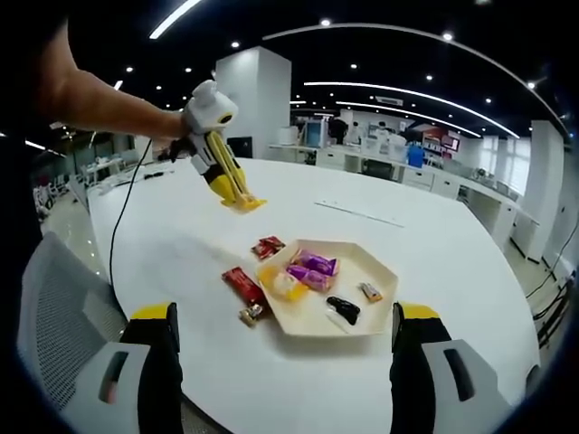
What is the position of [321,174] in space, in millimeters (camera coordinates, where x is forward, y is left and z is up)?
(1010, -193, 245)

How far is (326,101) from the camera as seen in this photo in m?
5.247

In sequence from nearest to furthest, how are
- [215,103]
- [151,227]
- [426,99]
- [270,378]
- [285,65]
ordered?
1. [270,378]
2. [215,103]
3. [151,227]
4. [285,65]
5. [426,99]

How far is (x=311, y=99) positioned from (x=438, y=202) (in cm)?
605.0

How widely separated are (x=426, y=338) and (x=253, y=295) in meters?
0.232

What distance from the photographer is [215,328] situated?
208 mm

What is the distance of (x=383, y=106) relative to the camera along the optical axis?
4.654 m

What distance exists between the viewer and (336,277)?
299mm

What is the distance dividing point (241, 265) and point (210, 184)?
0.494 feet

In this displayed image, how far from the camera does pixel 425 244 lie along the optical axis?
39.5cm

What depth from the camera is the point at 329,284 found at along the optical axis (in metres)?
0.277

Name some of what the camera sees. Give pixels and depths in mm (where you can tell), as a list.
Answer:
- long red bar (241,283): 272 mm
- tray (384,272): 276 mm
- grey mesh chair (62,307)
- small brown sweet (251,313): 227 mm

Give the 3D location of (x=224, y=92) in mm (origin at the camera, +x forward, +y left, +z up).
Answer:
(2629, 1058, 2193)

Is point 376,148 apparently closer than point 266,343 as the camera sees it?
No

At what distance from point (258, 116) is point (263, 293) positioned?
9.540ft

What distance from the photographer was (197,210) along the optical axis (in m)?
0.540

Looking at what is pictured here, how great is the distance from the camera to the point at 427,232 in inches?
17.69

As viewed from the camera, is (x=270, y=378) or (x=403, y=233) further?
(x=403, y=233)
